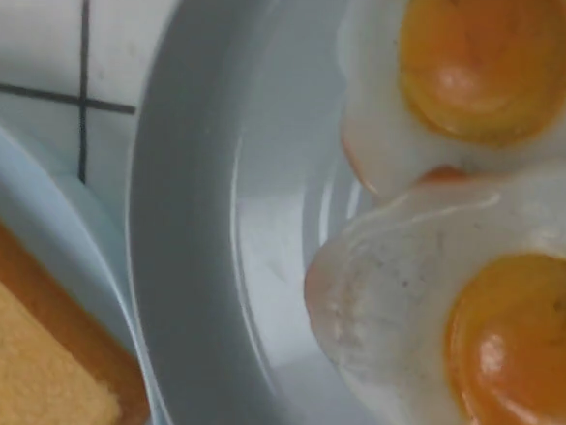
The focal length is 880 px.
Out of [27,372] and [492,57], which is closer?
[492,57]

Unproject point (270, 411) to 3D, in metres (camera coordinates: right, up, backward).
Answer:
(-0.003, -0.049, -0.217)

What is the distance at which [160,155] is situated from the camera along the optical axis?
0.211 meters

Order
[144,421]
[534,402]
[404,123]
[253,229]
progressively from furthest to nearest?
[144,421] > [253,229] > [404,123] > [534,402]

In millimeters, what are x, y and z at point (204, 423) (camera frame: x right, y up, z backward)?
(-18, -51, -215)

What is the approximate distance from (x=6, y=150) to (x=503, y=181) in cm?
14.9

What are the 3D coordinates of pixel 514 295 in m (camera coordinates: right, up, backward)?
(0.044, -0.016, -0.162)

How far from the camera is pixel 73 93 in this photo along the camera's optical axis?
246 millimetres

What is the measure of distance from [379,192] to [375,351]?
0.109ft

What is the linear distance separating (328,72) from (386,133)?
0.023m

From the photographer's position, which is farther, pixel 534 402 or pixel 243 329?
pixel 243 329

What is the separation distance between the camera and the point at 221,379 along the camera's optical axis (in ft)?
0.716

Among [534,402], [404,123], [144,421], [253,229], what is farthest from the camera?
[144,421]

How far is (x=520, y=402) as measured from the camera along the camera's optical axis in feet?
0.530

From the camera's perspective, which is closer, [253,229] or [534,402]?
[534,402]

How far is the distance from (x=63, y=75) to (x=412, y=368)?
0.130 m

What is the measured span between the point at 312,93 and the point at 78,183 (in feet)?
0.235

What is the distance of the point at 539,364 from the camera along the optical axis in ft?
0.521

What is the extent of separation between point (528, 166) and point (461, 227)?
0.058 feet

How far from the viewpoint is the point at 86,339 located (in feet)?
0.773

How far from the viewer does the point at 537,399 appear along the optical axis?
16.0 cm

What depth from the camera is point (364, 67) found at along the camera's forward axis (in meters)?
0.189

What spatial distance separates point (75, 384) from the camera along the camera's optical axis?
23.2 centimetres
